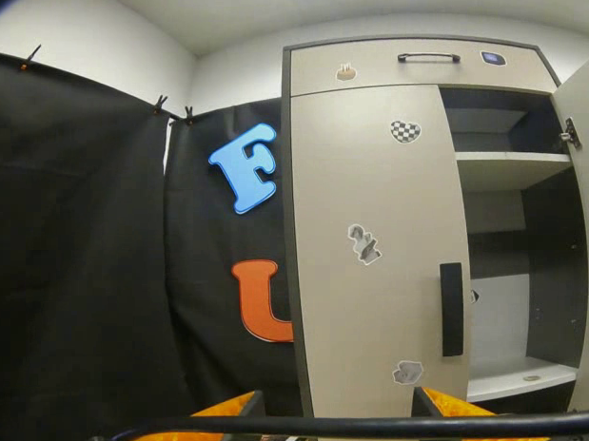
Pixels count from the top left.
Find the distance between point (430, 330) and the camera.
That's 374 millimeters.

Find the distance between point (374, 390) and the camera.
That's 383 millimeters.

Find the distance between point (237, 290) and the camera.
That's 994 millimeters.

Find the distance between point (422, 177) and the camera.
That's 413 millimeters.

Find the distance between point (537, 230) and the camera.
That's 536 millimeters.

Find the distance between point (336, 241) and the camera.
That's 432 millimeters.

